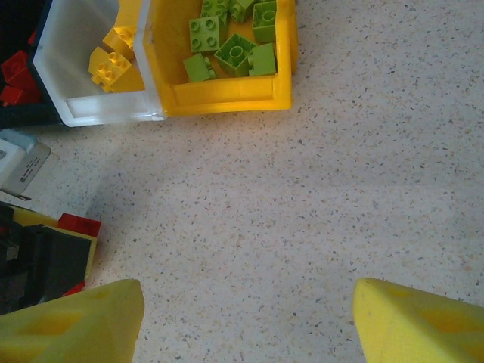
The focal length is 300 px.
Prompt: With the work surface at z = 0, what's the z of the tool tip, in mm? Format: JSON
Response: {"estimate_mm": 153}

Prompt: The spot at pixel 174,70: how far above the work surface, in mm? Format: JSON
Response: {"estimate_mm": 44}

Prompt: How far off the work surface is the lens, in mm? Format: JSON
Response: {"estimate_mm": 248}

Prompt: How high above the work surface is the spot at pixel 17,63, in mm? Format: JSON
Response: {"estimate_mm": 42}

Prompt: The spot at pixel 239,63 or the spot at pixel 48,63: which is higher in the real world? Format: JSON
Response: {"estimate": "spot at pixel 48,63"}

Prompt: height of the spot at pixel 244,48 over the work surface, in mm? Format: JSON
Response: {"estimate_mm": 19}

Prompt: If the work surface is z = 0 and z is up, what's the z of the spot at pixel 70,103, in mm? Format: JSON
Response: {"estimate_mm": 45}

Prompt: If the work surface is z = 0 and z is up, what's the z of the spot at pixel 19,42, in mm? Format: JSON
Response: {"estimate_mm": 32}

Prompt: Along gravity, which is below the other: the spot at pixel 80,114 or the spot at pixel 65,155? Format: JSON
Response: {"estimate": "spot at pixel 65,155"}

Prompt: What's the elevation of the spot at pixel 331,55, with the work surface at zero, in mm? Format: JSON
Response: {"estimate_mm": 0}

